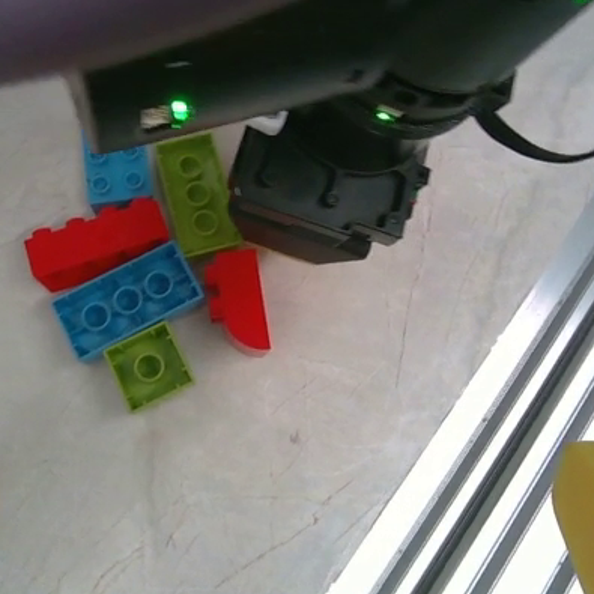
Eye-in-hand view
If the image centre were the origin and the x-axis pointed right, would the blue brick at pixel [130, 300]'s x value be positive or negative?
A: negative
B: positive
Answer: A: negative
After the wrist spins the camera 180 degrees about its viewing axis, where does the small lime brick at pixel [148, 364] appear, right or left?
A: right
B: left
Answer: A: right
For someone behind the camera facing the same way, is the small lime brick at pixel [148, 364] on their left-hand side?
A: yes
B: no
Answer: A: yes
